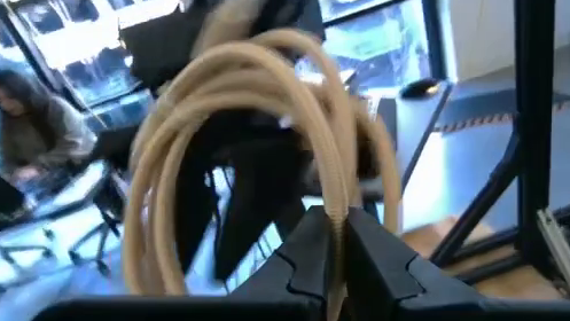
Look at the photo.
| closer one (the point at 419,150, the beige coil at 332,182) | beige coil at 332,182 |
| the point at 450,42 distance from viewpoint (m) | 3.03 |
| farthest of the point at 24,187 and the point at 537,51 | point at 24,187 |
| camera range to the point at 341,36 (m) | 3.22 |
